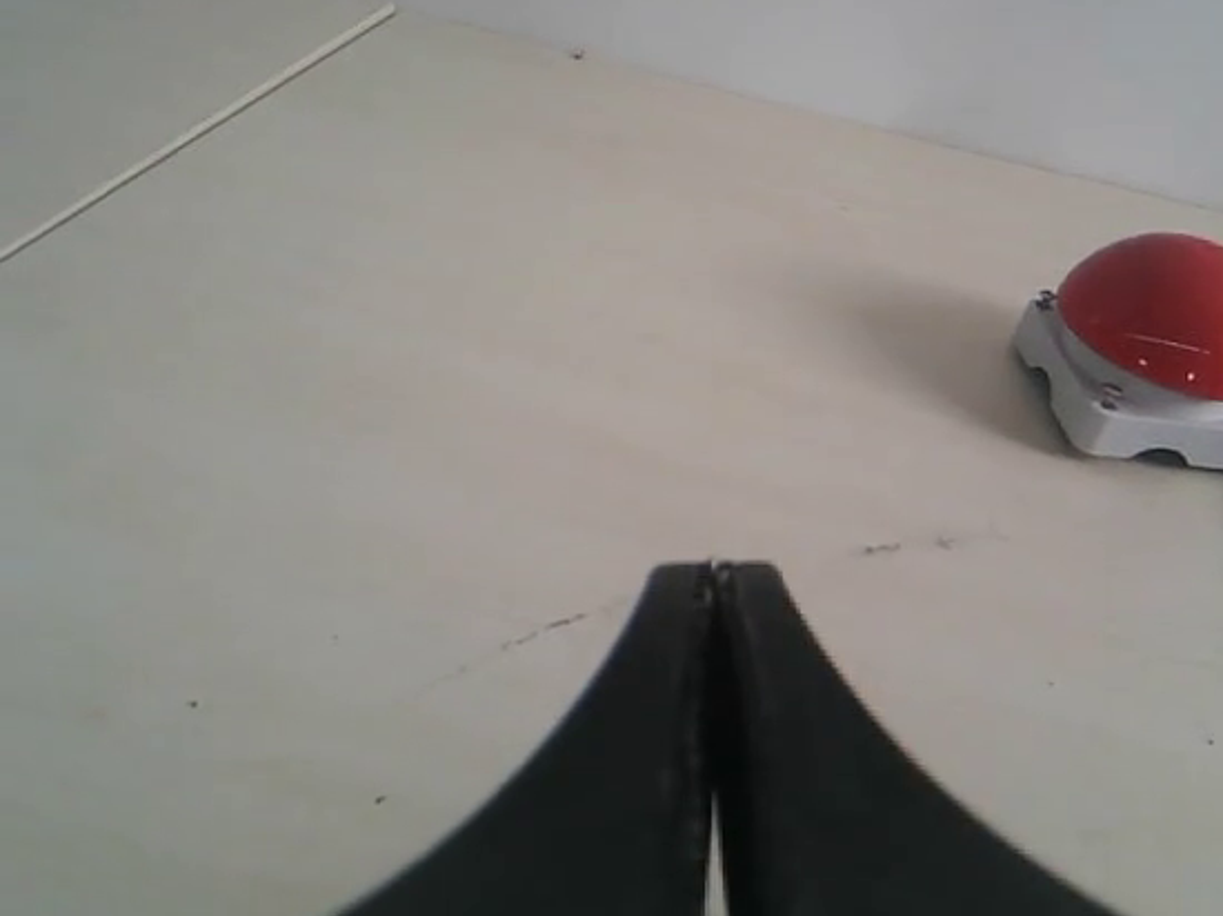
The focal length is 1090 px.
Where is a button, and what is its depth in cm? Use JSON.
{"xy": [1172, 319], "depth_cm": 42.5}
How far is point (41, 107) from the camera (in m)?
0.56
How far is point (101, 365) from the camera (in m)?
0.41
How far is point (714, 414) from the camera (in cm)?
43.3
